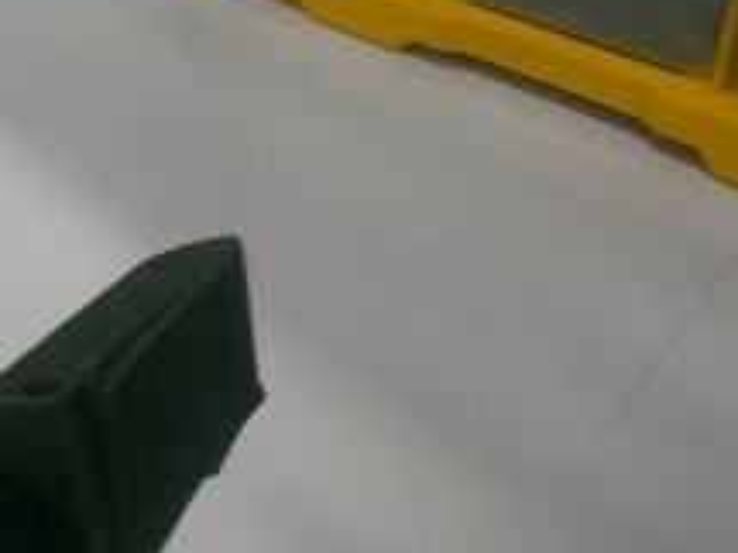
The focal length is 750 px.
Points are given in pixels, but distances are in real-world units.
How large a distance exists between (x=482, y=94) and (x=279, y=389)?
147 millimetres

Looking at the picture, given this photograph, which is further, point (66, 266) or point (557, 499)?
point (66, 266)

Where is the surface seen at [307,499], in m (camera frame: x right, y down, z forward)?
(-0.012, 0.048, 0.165)

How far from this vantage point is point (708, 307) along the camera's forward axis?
0.194 meters

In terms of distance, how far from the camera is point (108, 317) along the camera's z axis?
82mm

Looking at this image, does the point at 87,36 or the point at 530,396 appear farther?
the point at 87,36

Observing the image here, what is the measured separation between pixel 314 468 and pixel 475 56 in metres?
0.176

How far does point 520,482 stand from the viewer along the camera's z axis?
163mm

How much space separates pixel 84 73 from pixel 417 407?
8.03 inches

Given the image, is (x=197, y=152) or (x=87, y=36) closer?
(x=197, y=152)

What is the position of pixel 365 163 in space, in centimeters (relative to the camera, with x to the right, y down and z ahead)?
(0.0, -3.8, 25.3)

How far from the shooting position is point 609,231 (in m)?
0.219

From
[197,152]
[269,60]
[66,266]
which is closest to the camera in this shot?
[66,266]

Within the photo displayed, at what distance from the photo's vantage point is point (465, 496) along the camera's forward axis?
0.162 metres

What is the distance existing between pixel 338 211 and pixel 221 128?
0.063 metres

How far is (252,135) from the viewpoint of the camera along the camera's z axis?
269mm

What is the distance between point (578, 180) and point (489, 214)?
0.035 metres

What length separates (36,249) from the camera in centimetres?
23.2

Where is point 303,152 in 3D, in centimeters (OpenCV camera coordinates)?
(-2.1, -4.2, 25.9)

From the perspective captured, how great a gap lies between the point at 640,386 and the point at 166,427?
0.429 feet

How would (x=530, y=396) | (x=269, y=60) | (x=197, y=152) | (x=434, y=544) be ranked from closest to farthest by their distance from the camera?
(x=434, y=544)
(x=530, y=396)
(x=197, y=152)
(x=269, y=60)

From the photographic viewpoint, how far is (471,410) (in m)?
0.178

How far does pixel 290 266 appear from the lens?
0.219 meters
